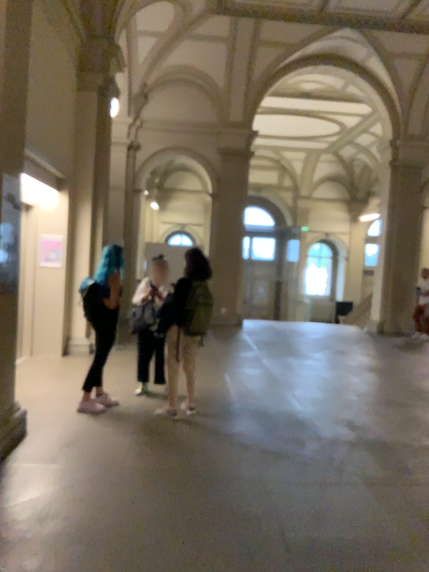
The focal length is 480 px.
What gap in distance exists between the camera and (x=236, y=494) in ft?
10.6

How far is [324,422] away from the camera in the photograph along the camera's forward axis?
4.73m

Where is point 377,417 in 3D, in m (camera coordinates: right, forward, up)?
(1.65, 4.93, -1.36)

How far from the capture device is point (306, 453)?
3.97 metres

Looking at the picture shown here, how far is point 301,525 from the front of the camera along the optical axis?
9.46 ft

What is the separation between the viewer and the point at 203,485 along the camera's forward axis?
333 cm

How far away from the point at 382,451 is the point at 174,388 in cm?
200

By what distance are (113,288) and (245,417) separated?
181 centimetres

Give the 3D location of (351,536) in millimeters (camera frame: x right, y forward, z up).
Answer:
(780, 2791, -1452)

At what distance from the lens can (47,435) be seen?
157 inches

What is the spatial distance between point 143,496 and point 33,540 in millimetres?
756

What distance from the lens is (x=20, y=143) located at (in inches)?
144

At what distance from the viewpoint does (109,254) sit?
190 inches

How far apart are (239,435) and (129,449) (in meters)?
1.00

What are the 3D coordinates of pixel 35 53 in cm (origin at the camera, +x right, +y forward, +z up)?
(-181, 487, 232)

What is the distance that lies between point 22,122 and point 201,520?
3.06m

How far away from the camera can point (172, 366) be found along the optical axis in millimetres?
4820
